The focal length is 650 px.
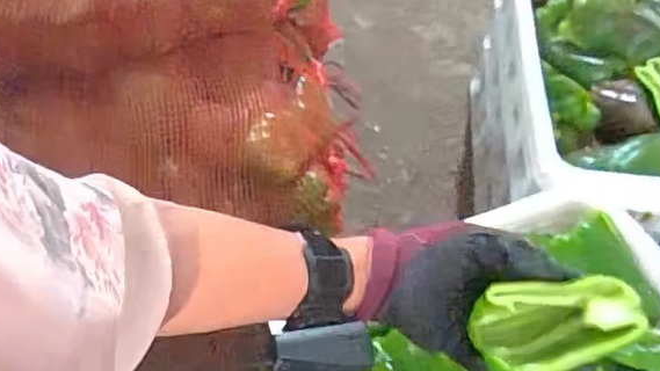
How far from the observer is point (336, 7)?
121.5 cm

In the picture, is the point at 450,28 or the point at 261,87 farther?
the point at 450,28

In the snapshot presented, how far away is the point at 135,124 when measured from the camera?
2.225 ft

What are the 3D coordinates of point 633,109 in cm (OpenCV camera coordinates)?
(32.9, -8.1, 77.1)

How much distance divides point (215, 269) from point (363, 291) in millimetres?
120

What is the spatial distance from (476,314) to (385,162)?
59.0 centimetres

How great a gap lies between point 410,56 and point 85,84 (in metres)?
0.608

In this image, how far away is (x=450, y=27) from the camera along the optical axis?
1.213m

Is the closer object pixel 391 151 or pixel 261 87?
pixel 261 87

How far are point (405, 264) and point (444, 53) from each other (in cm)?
73.4

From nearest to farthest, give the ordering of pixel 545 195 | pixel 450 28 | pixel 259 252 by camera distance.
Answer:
pixel 259 252, pixel 545 195, pixel 450 28

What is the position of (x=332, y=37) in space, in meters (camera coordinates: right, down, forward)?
(0.001, -0.227, 1.031)

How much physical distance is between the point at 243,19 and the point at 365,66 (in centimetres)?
43.2

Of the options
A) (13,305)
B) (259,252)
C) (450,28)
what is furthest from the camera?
(450,28)

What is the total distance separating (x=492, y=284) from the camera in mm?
442

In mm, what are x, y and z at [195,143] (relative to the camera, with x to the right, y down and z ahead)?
(-144, -45, 690)

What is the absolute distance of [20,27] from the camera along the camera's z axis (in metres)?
0.623

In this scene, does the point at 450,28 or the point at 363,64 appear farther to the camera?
the point at 450,28

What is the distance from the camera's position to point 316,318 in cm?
44.0

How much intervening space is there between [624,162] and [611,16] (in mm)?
191

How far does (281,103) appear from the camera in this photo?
2.318ft

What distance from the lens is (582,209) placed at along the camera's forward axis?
64.2cm

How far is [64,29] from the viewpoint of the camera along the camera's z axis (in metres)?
0.634
